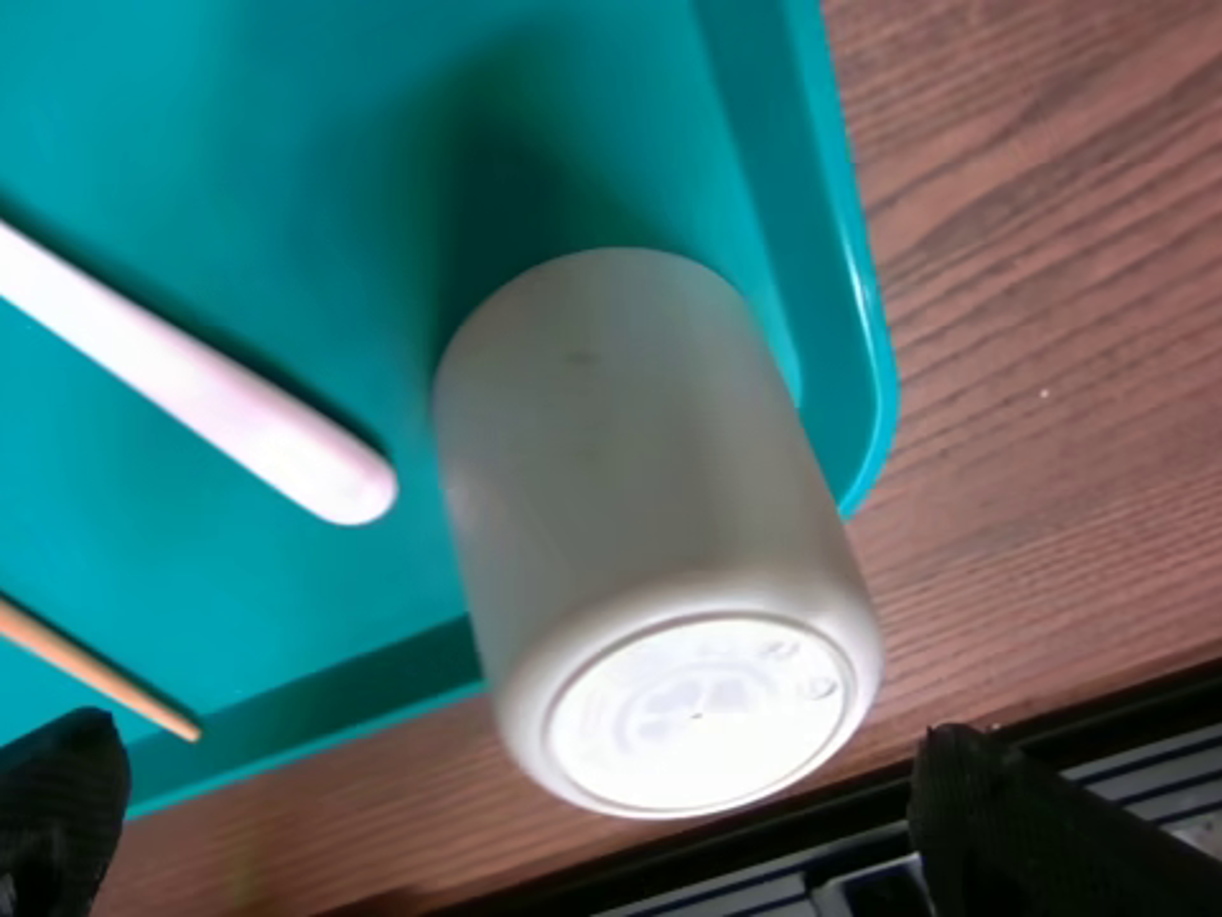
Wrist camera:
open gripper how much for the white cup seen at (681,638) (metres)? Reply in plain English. The white cup seen at (681,638) is roughly 0.06 m across.
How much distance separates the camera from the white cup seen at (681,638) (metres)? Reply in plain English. The range from the camera to the white cup seen at (681,638) is 0.11 m.
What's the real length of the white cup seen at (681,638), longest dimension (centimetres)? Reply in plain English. A ruler laid along the white cup seen at (681,638) would read about 10 cm.
